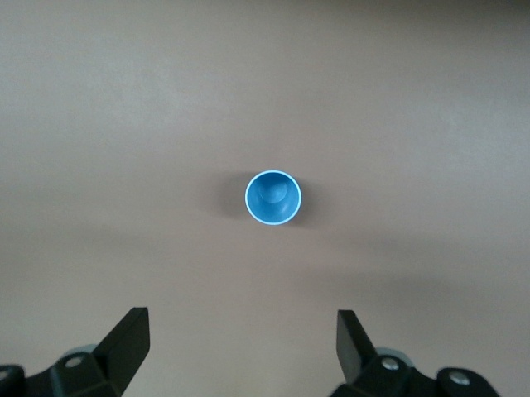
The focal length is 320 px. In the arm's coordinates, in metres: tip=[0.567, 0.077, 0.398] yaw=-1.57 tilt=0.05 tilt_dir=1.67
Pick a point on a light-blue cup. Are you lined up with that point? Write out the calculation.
Light-blue cup: pixel (273, 194)
Going straight down, the gripper lands at: (269, 209)
Gap right in the image ≈ 0.006 m
Gap up in the image ≈ 0.020 m
Image right, in the arm's axes = (cos(yaw), sin(yaw)) = (cos(-1.57), sin(-1.57)) = (0.001, -1.000)
Image up, in the arm's axes = (-sin(yaw), cos(yaw)) = (1.000, 0.001)
Move = gap right × image right + gap up × image up = 0.006 × (0.001, -1.000) + 0.020 × (1.000, 0.001) = (0.020, -0.006) m
Goal = tip + move = (0.567, 0.077) + (0.020, -0.006) = (0.587, 0.071) m
Distance to move = √(0.020² + (-0.006)²) = 0.021 m
Lined up (within 0.02 m)? 0.021 ≥ 0.02, so no
